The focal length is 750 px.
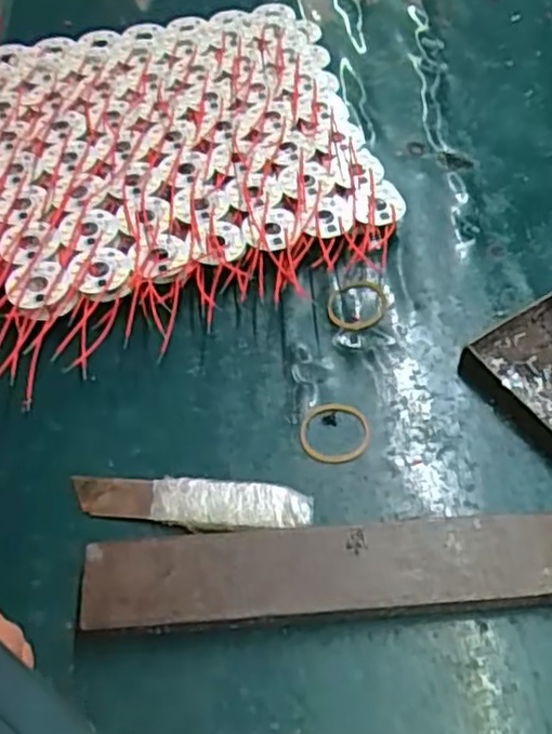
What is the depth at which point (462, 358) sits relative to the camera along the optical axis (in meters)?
0.36

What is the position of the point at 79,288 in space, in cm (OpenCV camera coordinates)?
(-9.8, -4.0, 37.9)

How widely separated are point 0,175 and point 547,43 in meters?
0.37

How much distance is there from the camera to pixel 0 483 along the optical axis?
13.34 inches

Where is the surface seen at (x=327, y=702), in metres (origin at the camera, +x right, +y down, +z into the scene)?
(0.020, 0.128, 0.284)

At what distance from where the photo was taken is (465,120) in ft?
1.55

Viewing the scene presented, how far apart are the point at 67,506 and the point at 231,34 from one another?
0.34m

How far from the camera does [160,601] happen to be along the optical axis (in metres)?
0.29

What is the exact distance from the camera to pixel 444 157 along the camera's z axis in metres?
0.45

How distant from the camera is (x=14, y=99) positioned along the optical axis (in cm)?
46.4

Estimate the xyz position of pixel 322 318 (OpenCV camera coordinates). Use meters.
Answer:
(0.024, -0.025, 0.385)

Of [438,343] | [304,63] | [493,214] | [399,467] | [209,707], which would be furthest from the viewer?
[304,63]

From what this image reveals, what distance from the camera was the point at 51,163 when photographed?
43.1 cm

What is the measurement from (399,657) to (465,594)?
36 mm

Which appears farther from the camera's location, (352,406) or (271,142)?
(271,142)

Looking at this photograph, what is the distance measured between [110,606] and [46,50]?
37.9 cm

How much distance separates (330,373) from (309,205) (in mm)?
103

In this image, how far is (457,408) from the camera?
1.166 feet

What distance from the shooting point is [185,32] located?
505 mm

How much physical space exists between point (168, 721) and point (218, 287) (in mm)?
206

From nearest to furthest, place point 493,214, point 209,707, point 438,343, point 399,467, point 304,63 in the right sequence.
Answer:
point 209,707 < point 399,467 < point 438,343 < point 493,214 < point 304,63

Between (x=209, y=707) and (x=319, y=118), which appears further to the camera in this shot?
(x=319, y=118)
